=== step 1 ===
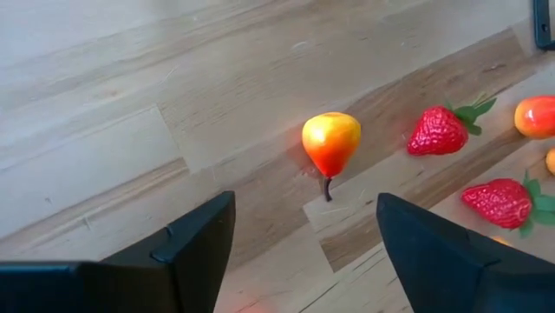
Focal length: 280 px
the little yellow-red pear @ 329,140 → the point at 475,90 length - 143 millimetres
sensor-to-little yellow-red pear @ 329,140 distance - 150 millimetres
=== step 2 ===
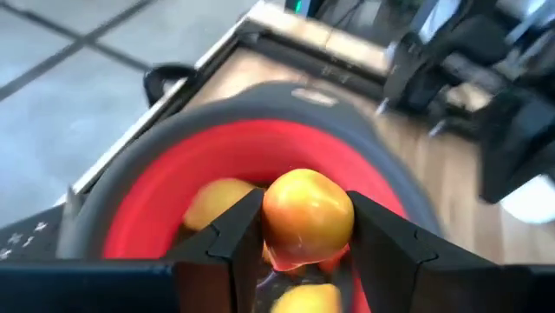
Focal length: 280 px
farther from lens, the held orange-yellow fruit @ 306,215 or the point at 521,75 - The point at 521,75
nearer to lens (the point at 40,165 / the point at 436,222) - The point at 436,222
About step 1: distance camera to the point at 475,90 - 211 millimetres
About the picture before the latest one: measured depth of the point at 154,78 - 148 millimetres
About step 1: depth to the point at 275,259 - 156 millimetres
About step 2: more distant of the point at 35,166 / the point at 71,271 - The point at 35,166
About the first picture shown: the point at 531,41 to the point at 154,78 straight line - 296 millimetres
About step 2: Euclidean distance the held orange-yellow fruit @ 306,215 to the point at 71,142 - 1557 millimetres
